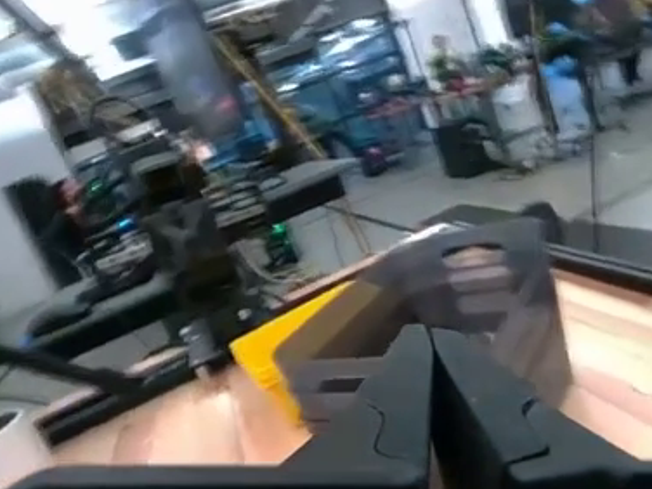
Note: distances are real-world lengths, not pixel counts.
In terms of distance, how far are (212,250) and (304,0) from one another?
16.360 feet

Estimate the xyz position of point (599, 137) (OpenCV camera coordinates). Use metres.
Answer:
(2.468, -0.963, 4.849)

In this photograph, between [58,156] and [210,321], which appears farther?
[58,156]

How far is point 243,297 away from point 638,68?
514.3cm

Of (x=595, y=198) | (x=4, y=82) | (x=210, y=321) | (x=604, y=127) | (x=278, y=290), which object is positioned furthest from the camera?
(x=604, y=127)

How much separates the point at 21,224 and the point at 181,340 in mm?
4235

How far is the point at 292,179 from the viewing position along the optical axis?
1.254 m

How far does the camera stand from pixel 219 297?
0.761m

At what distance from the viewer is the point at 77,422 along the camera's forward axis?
72.8 cm

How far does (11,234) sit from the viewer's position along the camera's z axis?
458.1cm

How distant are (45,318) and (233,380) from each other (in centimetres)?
56.6

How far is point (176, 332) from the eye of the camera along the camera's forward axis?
3.459ft

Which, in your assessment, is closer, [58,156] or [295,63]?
[58,156]

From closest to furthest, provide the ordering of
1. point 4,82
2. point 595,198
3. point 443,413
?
point 443,413 → point 595,198 → point 4,82

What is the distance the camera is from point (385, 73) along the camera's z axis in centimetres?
524.5

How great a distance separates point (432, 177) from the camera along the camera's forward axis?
567.7 centimetres

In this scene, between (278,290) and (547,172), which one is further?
(547,172)

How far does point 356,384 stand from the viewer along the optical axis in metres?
0.315

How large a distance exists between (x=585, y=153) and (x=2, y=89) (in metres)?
4.605

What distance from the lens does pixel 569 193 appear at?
3.758 meters

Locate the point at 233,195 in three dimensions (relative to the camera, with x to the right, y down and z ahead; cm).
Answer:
(-10.0, -5.4, 63.2)

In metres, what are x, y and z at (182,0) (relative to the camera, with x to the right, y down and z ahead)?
(-0.277, -0.478, 1.135)

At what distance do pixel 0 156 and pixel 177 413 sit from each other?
4488mm
